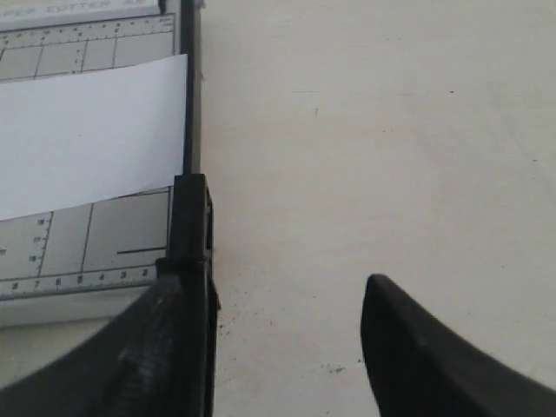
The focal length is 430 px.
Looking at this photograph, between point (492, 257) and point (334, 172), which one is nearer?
point (492, 257)

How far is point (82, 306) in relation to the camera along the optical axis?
0.669ft

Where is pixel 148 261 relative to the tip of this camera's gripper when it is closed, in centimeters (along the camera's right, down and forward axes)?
(-5.9, 0.2, 8.1)

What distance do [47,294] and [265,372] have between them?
0.352 ft

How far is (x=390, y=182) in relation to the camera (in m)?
0.259

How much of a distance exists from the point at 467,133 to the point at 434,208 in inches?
2.43

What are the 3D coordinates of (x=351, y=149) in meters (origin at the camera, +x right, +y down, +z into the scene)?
(0.048, -0.026, 0.275)

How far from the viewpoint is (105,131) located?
0.809ft

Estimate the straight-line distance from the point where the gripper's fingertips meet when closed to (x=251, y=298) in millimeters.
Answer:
111

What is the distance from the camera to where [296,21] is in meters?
0.347

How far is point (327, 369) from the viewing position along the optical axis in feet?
0.679

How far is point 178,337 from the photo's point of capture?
0.361 ft

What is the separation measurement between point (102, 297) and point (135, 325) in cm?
12.4

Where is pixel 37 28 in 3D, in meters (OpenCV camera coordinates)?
(-0.167, -0.113, 0.302)

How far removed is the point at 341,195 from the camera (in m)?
0.257

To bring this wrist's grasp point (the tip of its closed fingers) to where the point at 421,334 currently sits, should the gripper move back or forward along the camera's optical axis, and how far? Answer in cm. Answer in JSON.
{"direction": "back", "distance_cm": 3.4}

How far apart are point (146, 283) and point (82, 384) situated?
133mm

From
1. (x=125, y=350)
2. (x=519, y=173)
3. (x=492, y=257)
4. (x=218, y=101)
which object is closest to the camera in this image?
(x=125, y=350)

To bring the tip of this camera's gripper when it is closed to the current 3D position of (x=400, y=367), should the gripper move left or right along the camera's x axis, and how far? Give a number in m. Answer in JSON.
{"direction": "right", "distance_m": 0.027}

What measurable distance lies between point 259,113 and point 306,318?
0.473ft

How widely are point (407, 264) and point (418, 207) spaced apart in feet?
0.121

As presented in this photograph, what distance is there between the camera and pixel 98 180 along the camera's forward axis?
22.8 cm

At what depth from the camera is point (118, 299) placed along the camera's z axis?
20.0 centimetres

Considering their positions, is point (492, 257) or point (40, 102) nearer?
point (492, 257)

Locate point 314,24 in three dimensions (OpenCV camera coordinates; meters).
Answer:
(0.030, -0.132, 0.343)

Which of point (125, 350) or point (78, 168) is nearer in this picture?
point (125, 350)

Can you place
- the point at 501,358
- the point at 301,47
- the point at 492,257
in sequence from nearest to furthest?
the point at 501,358, the point at 492,257, the point at 301,47
